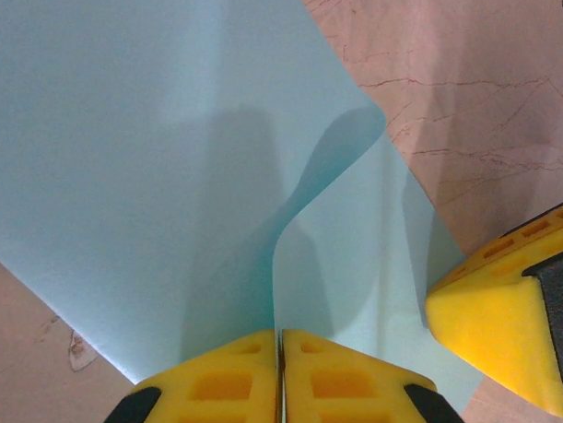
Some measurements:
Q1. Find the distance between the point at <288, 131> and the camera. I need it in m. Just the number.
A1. 0.100

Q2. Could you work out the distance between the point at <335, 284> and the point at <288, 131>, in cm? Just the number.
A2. 4.6

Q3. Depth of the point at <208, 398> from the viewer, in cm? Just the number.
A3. 6.9

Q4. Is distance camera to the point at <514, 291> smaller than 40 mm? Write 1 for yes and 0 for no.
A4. 0

